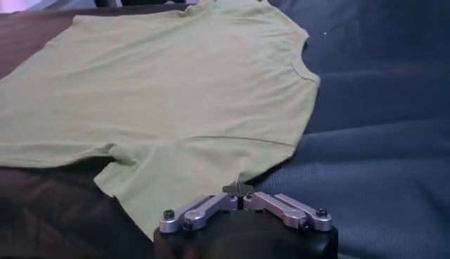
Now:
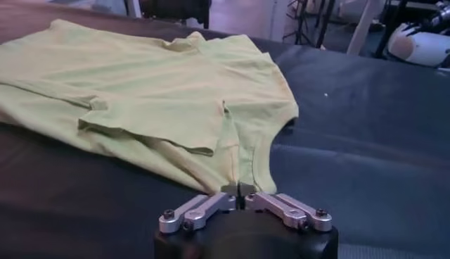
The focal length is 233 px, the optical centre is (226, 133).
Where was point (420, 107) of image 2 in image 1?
[405, 25]
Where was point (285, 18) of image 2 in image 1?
out of view
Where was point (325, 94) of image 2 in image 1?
[324, 32]
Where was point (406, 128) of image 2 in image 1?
[396, 44]
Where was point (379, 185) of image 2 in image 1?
[384, 87]
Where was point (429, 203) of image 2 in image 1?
[423, 90]
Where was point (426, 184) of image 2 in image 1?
[419, 78]
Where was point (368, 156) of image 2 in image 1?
[370, 70]
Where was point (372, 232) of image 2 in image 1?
[385, 117]
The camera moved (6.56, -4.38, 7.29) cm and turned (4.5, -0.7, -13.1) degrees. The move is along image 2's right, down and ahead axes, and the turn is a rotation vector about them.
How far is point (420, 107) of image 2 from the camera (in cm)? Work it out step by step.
Same point in image 1: (405, 25)
Lens distortion: small
With the camera's turn undone = (405, 25) rotated by (-4.5, 0.7, 13.1) degrees = (422, 88)
Parallax in y = 88 − 107 = -19 px
Pixels from centre = 88 − 133 = -45 px
Depth = (focal length × move down − pixels from centre × move ahead) ÷ parallax = (233 × (-4.38) − (-45) × 7.29) ÷ (-19) = (-1020.54 − (-328.05)) ÷ (-19) = -692.49 ÷ (-19) = 36.4 cm
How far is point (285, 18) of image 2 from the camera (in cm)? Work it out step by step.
Same point in image 1: out of view, so can't triangulate
Depth by eye ≈ 108.1 cm
